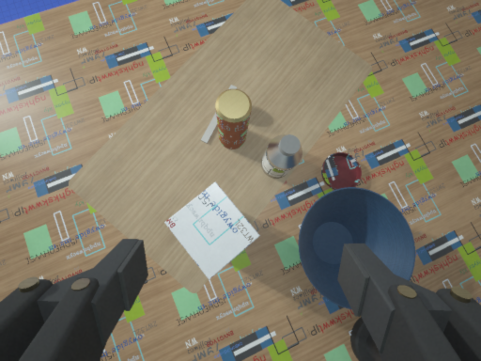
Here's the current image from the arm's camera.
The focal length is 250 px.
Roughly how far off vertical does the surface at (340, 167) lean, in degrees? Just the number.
90
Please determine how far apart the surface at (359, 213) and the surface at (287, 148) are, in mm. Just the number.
185
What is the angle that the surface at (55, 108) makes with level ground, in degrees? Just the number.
0
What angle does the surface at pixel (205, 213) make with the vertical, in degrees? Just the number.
90
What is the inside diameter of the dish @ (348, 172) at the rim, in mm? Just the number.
72
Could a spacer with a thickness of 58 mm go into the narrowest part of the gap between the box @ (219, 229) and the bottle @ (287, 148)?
Yes.
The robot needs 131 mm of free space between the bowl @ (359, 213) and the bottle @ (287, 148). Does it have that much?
No.
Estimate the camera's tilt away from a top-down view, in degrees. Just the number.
11
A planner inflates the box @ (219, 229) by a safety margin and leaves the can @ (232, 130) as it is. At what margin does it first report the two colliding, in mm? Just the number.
101
